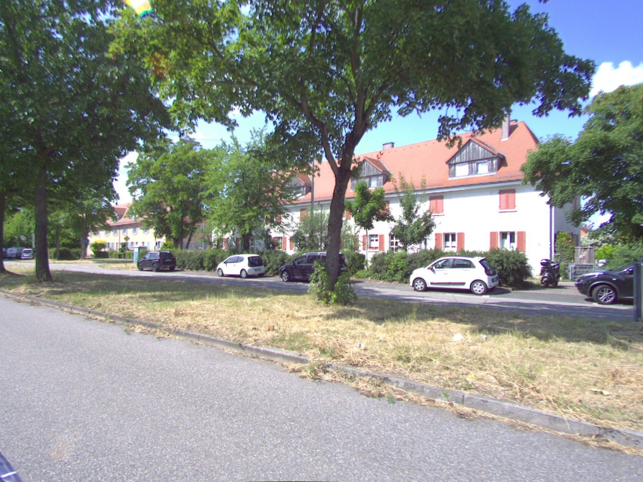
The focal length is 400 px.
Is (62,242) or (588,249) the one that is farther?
(62,242)

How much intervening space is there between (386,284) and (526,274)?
20.9ft

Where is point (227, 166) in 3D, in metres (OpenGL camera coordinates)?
(-6.58, 5.08, -27.50)

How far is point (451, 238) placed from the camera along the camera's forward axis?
3107 centimetres

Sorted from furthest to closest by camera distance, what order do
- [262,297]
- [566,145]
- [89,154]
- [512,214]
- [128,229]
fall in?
[128,229]
[512,214]
[566,145]
[89,154]
[262,297]

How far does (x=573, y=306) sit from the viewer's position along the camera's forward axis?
1321 cm

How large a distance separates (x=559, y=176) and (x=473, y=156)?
11.3 m

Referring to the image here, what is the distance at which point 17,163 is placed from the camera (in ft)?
40.7

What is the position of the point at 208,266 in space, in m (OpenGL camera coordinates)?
(-8.92, -1.97, -31.01)

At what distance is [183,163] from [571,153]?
103 feet

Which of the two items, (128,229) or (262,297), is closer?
(262,297)

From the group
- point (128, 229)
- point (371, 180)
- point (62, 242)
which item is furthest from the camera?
point (128, 229)

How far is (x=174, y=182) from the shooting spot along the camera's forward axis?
3404 cm

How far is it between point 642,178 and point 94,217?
55.5 metres

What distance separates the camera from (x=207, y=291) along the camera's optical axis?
40.5ft

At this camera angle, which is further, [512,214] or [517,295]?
[512,214]

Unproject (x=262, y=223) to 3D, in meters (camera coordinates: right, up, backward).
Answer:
(-4.29, 1.25, -28.69)

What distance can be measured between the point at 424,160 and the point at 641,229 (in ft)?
62.9

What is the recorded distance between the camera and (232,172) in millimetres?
27538

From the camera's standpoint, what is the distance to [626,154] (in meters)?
16.0

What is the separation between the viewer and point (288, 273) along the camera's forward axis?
2276 cm

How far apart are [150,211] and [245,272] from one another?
19.7 m

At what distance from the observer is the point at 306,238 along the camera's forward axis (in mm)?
27376
